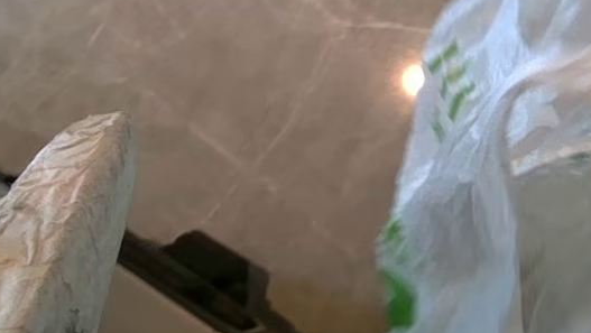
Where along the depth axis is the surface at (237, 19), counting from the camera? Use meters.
0.788
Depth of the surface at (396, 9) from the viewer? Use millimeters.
742
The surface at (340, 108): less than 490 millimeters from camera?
No
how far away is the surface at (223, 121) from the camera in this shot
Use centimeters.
78.0
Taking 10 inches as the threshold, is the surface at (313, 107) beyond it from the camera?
Yes
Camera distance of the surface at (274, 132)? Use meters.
0.764
